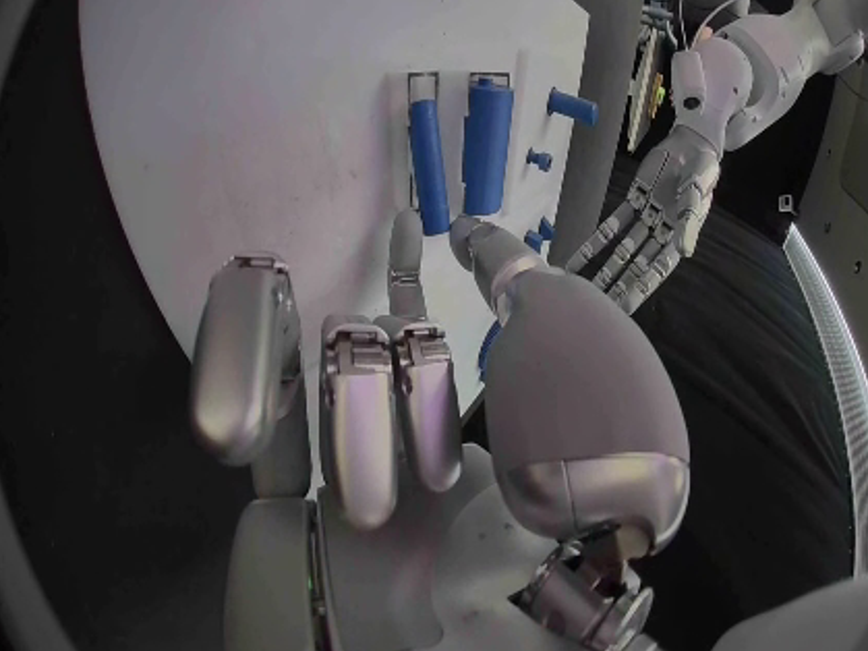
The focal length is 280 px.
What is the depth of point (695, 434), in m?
0.68
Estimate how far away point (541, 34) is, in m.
0.19
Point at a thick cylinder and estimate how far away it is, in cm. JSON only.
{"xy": [485, 137], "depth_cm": 13.8}
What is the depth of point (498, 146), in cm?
14.3
